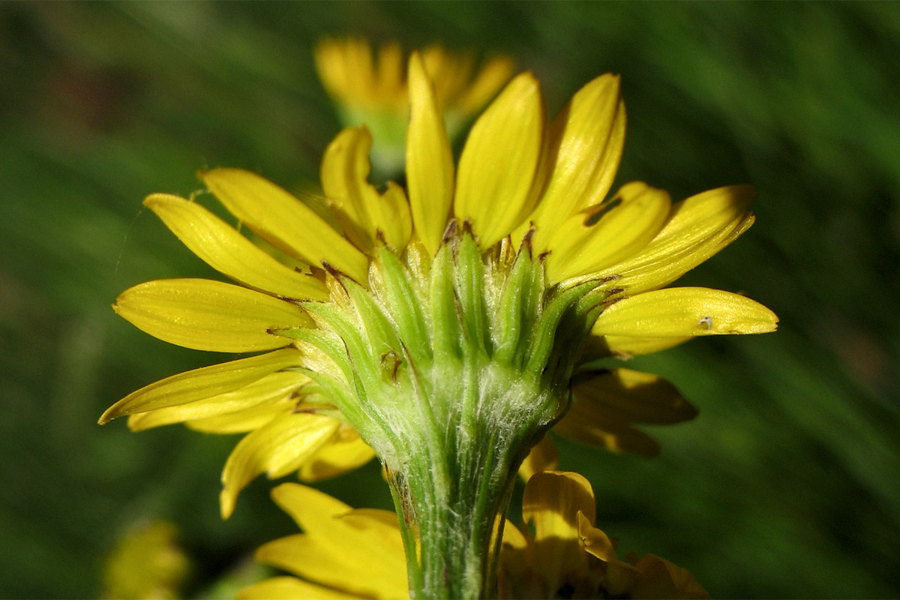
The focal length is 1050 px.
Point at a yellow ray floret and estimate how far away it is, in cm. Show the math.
Position in the image: (202, 382)
Endpoints: (100, 418), (300, 353)
Size in pixels = √((300 - 100)² + (418 - 353)²) = 210 px
Actual size ≈ 1.0 cm
Distance from the camera = focal length × actual size / size in pixels = 1050 × 1.0 / 210 = 5.0 cm
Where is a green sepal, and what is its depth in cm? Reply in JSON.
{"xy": [402, 305], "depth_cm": 5.1}
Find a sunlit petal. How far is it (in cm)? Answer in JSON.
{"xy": [427, 160], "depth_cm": 4.8}
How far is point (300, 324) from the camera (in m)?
0.053
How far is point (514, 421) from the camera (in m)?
0.049
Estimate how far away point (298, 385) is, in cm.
5.5
